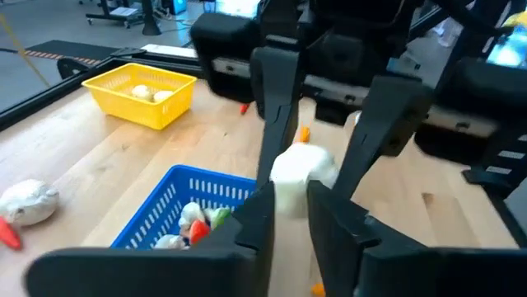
> If air were blown at the yellow basket at (116, 106) from the outside inward toward the photo's middle, which way would the yellow basket at (116, 106) be pushed, right or left?
right
> If the wrist turned the camera away from the yellow basket at (116, 106), would it be turning right or left?
right
